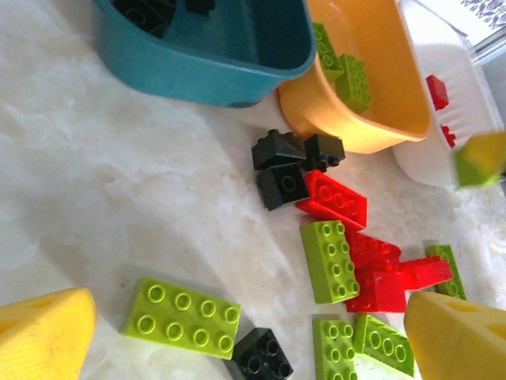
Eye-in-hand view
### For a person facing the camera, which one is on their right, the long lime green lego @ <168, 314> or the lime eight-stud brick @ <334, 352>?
the long lime green lego

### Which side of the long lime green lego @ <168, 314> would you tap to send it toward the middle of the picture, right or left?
left

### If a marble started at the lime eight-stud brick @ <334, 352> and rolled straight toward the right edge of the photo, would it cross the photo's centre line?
no

